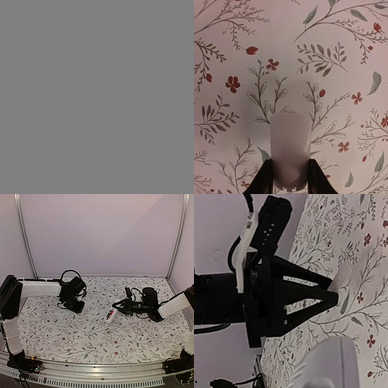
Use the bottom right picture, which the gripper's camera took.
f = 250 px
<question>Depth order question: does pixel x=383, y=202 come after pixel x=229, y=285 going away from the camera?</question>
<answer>yep</answer>
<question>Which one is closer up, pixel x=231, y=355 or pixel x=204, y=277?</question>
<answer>pixel x=204, y=277</answer>
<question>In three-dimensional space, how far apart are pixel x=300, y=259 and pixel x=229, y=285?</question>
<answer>~34.7cm</answer>
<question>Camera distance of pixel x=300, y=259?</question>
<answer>~58.4cm</answer>
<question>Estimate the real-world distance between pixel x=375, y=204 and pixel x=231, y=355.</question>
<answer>~64.3cm</answer>
